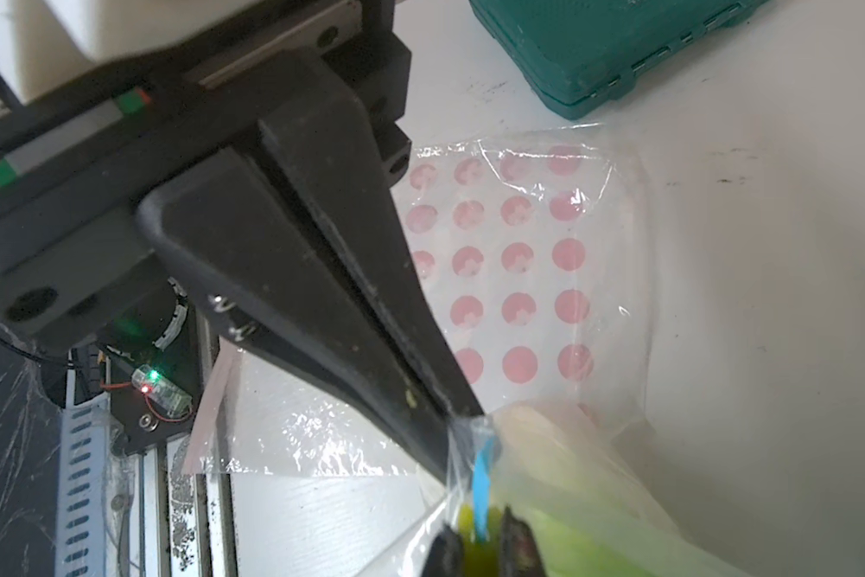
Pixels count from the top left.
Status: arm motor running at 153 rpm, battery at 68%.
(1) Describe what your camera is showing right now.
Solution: A black robotic gripper reaches over a white surface and meets the edge of a clear bag near a blue strip, with a transparent bag printed with pink dots behind it and a green case at the top.
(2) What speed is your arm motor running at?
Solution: 153 rpm
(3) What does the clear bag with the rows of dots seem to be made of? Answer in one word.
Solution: Plastic
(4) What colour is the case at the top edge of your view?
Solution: It is dark green.
